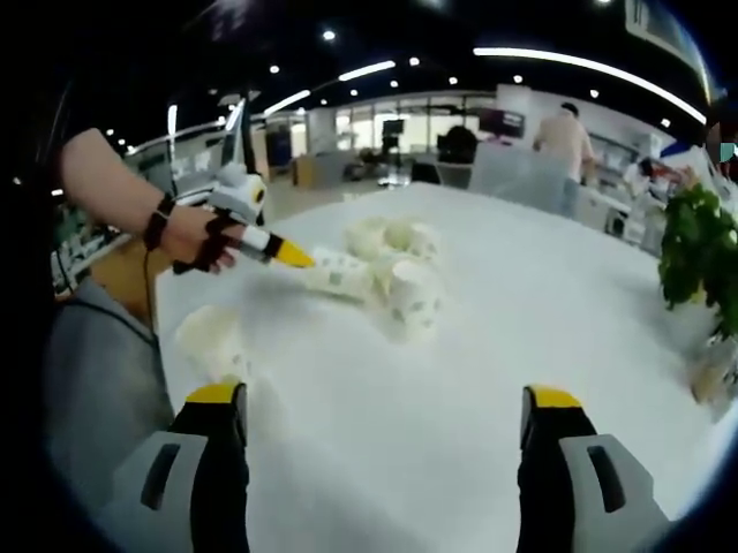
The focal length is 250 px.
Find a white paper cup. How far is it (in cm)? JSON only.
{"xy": [337, 273], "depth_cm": 32.8}
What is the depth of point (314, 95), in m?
4.593
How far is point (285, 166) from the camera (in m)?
5.232
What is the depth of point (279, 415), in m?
0.195
